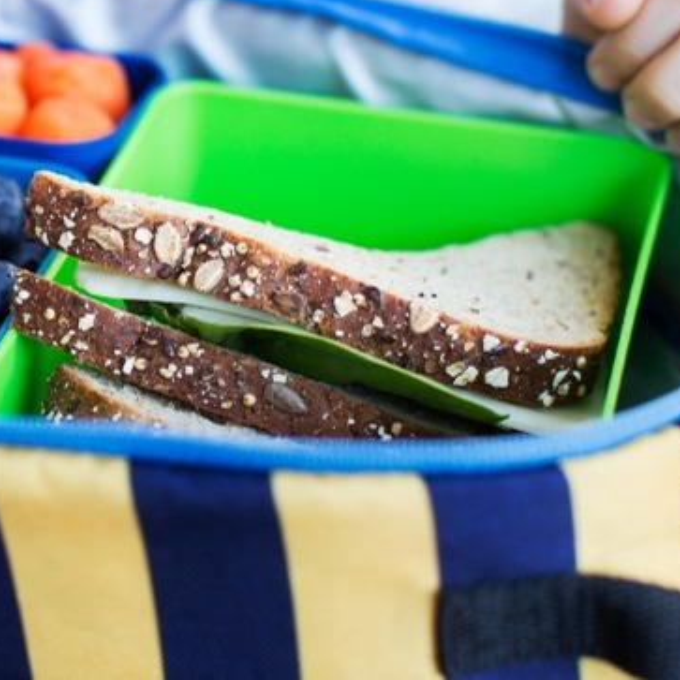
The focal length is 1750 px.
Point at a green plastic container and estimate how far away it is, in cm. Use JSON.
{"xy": [360, 195], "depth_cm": 40.3}
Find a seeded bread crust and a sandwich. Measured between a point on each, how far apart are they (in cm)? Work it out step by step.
Seeded bread crust: at (345, 295), depth ~ 32.3 cm
Sandwich: at (317, 300), depth ~ 32.5 cm
Gap across the image ~ 0.5 cm
Depth gap = 32.5 - 32.3 = 0.2 cm
Total distance = sqrt(gap across the image**2 + depth gap**2) = sqrt(0.5**2 + 0.2**2) = 0.5 cm
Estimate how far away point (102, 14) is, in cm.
43.9
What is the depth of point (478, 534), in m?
0.247
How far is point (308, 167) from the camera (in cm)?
40.3
